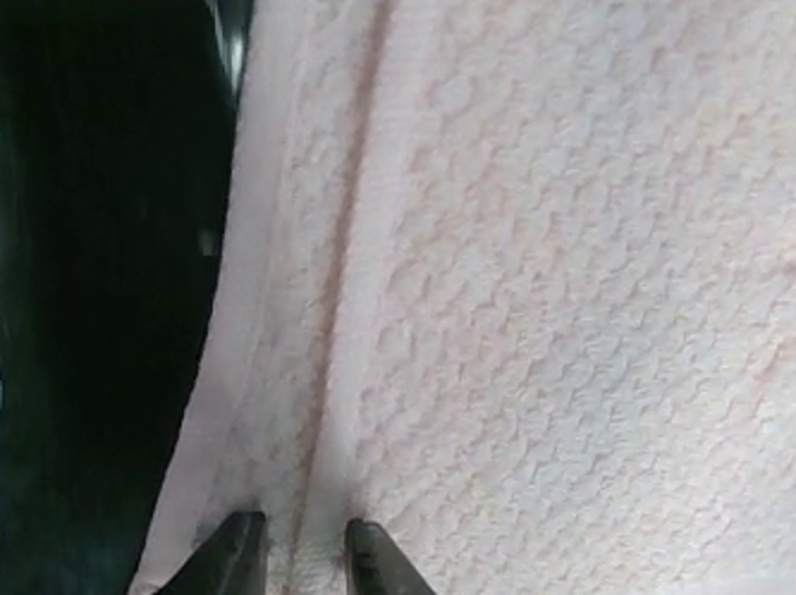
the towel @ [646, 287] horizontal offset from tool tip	5.2 cm right
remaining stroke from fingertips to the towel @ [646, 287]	2.4 cm
